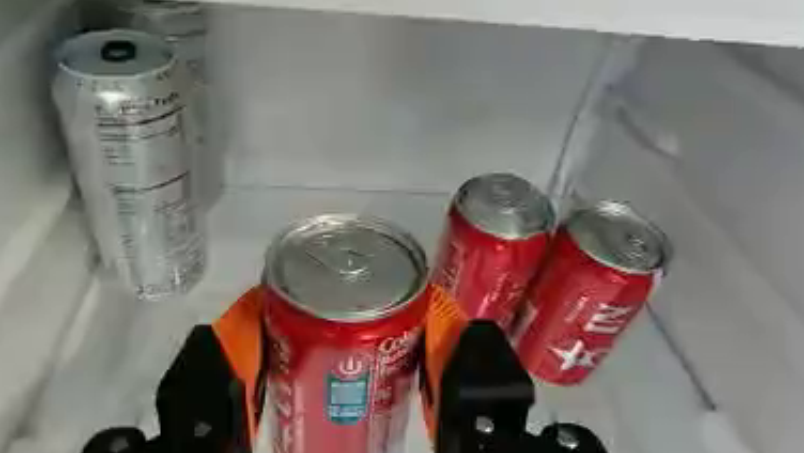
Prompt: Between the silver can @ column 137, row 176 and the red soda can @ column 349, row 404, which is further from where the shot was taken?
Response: the silver can

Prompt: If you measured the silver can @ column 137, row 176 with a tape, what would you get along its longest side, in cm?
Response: ~15.8 cm

